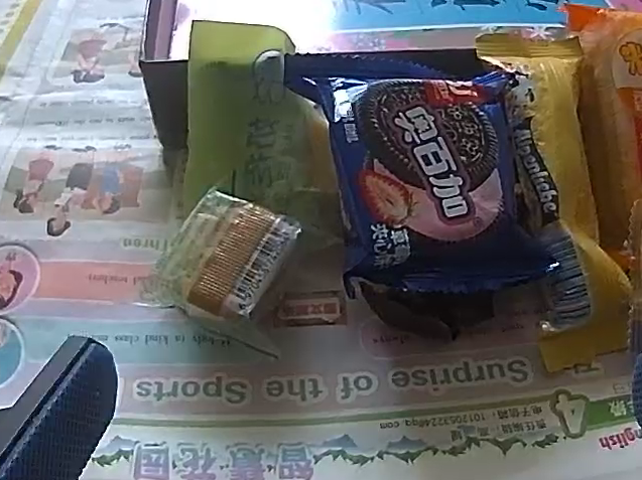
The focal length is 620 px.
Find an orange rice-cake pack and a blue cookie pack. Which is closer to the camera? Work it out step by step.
Orange rice-cake pack: at (637, 78), depth ≈ 20.4 cm
Blue cookie pack: at (419, 142), depth ≈ 17.1 cm
Comparison: 17.1 < 20.4
Answer: blue cookie pack
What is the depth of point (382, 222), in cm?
15.8
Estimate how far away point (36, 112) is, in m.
0.24
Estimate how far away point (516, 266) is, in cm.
17.4
